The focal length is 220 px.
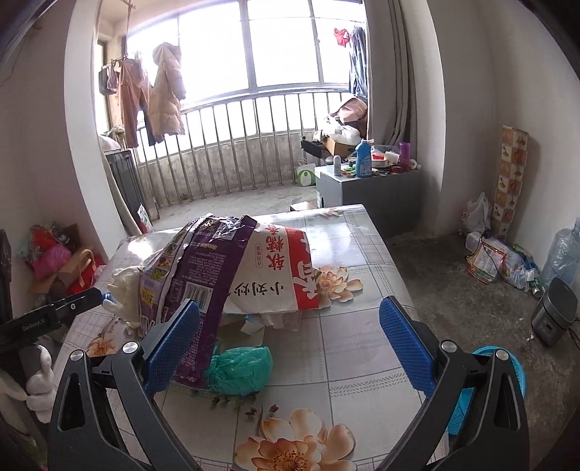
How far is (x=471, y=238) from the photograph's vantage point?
40.02 inches

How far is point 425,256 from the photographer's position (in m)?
1.09

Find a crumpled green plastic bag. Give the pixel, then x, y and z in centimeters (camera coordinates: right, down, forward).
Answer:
(239, 370), at (-4.8, 13.0, 19.2)

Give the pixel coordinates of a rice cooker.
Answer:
(555, 312)

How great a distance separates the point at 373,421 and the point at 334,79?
9.164 feet

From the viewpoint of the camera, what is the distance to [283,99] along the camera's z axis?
1996 mm

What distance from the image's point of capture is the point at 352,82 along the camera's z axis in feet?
5.84

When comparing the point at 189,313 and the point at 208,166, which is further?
the point at 208,166

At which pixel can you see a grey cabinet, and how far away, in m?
[363, 188], 1.077 m

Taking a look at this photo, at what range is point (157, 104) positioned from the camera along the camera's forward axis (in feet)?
4.32

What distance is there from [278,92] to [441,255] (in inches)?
81.72

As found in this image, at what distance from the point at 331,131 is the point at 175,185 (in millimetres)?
1824

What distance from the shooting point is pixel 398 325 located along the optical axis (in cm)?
8.6

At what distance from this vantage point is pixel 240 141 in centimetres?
217.9

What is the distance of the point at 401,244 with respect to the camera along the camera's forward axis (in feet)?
4.01

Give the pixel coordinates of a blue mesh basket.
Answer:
(462, 409)

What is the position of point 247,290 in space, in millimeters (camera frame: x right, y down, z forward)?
(-50, 63, 270)

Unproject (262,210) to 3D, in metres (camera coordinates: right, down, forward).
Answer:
(-0.219, -0.250, 1.897)

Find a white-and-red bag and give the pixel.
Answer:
(276, 275)

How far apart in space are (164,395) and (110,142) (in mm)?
2434

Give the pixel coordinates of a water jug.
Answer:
[566, 250]

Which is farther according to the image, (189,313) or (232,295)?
(232,295)
